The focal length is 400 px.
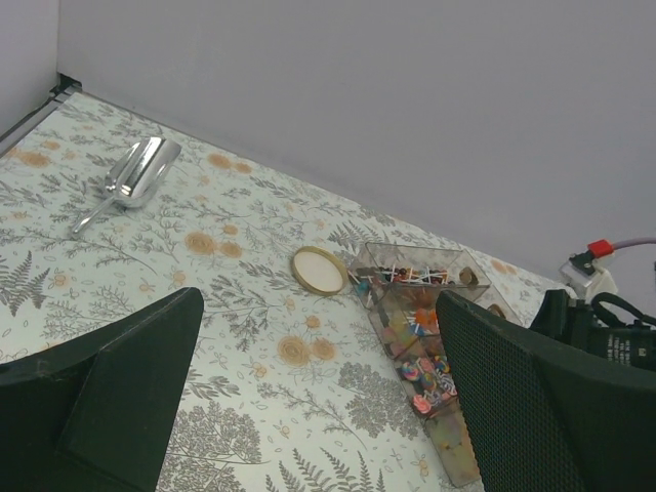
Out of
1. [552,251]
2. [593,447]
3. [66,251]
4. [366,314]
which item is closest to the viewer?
[593,447]

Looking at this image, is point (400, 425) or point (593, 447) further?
point (400, 425)

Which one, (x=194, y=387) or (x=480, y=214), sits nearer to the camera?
(x=194, y=387)

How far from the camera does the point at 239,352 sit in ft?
1.41

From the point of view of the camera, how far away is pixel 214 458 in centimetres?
34.4

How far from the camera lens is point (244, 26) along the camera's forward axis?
59.2 cm

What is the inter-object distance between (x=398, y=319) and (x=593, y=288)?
220 millimetres

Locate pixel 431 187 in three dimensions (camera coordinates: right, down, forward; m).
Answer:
(0.216, -0.122, 0.783)

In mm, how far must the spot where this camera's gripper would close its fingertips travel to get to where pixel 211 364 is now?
294

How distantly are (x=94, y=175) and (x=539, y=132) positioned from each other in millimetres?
722

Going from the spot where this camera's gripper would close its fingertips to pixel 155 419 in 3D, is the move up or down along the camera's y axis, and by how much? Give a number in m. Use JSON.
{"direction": "down", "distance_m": 0.029}

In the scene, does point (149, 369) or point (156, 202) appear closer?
point (149, 369)

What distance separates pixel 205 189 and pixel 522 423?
56.5 centimetres

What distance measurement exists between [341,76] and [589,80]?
411mm

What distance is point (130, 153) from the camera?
52.4cm

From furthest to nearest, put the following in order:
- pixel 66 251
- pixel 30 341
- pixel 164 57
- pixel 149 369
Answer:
1. pixel 164 57
2. pixel 66 251
3. pixel 30 341
4. pixel 149 369

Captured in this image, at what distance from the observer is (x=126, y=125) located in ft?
2.02

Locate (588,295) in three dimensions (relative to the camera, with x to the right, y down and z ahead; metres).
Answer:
(0.281, 0.048, 0.416)

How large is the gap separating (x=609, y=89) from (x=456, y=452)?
0.64m

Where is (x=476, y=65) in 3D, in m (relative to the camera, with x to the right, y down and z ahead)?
(0.249, -0.294, 0.635)

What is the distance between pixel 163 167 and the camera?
1.722 ft

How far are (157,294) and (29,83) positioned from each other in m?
0.39

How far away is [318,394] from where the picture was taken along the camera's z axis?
0.44 metres

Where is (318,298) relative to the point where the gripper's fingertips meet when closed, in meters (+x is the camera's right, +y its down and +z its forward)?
(-0.001, 0.048, 0.392)

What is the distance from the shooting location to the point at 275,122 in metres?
0.69

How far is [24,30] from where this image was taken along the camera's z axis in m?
0.51

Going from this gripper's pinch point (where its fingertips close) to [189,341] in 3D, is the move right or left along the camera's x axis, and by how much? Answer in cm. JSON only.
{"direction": "left", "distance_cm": 4.3}
